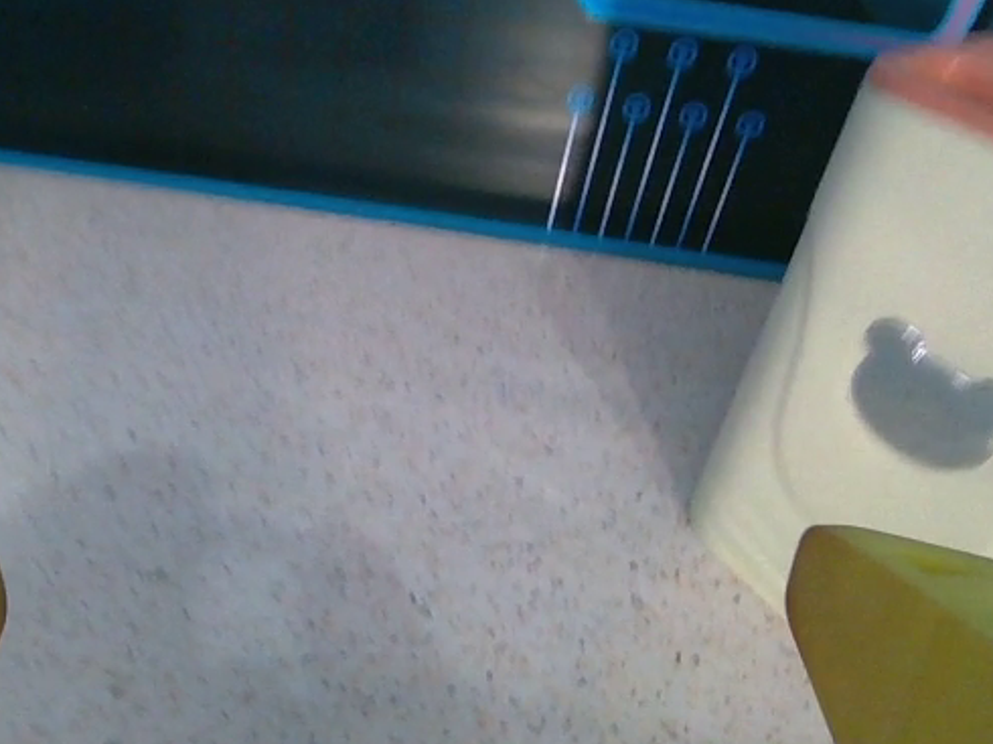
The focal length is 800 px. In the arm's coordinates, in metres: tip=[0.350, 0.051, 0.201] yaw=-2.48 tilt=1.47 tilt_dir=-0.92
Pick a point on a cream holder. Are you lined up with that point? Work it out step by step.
Cream holder: at (896, 369)
Going straight down, the gripper lands: below the image
Gap right in the image ≈ 0.163 m
Gap up in the image ≈ 0.131 m
Image right, in the arm's axes = (cos(yaw), sin(yaw)) = (cos(-2.48), sin(-2.48)) = (-0.789, -0.614)
Image up, in the arm's axes = (-sin(yaw), cos(yaw)) = (0.614, -0.789)
Move = gap right × image right + gap up × image up = 0.163 × (-0.789, -0.614) + 0.131 × (0.614, -0.789) = (-0.048, -0.203) m
Target = tip + move = (0.350, 0.051) + (-0.048, -0.203) = (0.302, -0.152) m
Length of the move = √((-0.048)² + (-0.203)²) = 0.209 m
Lined up (within 0.02 m)? 0.209 ≥ 0.02, so no
